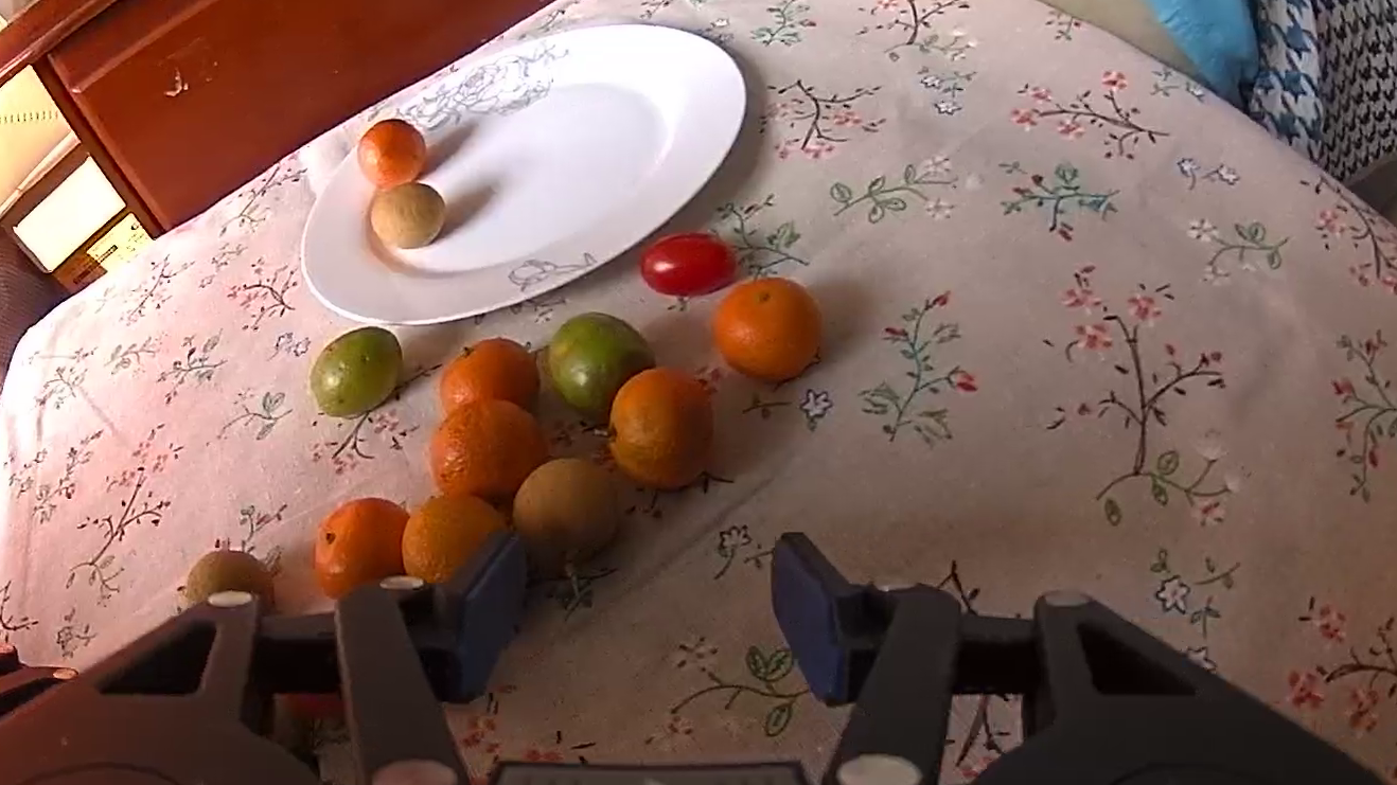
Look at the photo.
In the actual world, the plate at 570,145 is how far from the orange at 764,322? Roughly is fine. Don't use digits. Six inches.
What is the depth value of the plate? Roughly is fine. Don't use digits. Thirteen inches.
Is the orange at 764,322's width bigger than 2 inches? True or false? False.
